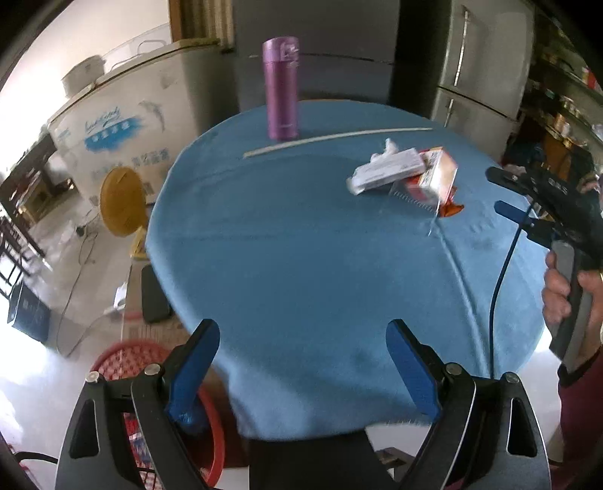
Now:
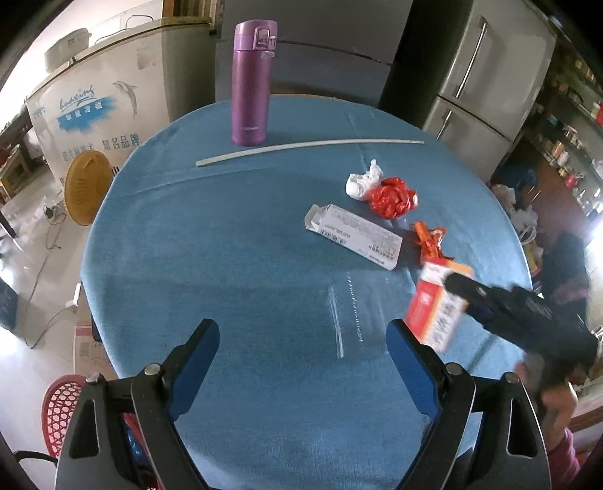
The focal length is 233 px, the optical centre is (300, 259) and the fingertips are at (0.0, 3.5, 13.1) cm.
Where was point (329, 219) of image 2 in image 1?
[364, 175]
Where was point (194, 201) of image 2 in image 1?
[246, 182]
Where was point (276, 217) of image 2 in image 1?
[319, 187]
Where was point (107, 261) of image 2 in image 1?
[174, 229]
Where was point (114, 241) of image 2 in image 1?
[179, 215]
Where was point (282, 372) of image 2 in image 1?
[338, 305]
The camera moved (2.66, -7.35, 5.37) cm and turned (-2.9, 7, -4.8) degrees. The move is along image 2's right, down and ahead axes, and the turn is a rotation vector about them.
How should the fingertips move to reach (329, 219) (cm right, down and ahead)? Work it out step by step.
In image 1: (364, 175)
Lens distortion: too large to triangulate
Estimated depth ≈ 26.9 cm
Right of the camera = (x − centre x) × depth / focal length = (329 − 300) × 26.9 / 233 = 3.3 cm
Down from the camera = (y − centre y) × depth / focal length = (219 − 259) × 26.9 / 233 = -4.6 cm
Offset = (right, down, depth) − fingertips = (3.3, -4.6, 26.9) − (0.0, 3.5, 13.1) = (3.3, -8.1, 13.8) cm
Between the fingers? no
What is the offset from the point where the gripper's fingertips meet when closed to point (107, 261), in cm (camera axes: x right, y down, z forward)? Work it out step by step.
In image 1: (174, 229)
Lens distortion: too large to triangulate
Estimated depth ≈ 20.7 cm
Right of the camera ≈ -23.3 cm
Down from the camera ≈ 0.2 cm
Offset = (right, down, depth) − fingertips = (-23.3, 0.2, 20.7) − (0.0, 3.5, 13.1) = (-23.3, -3.3, 7.6) cm
Between the fingers? no
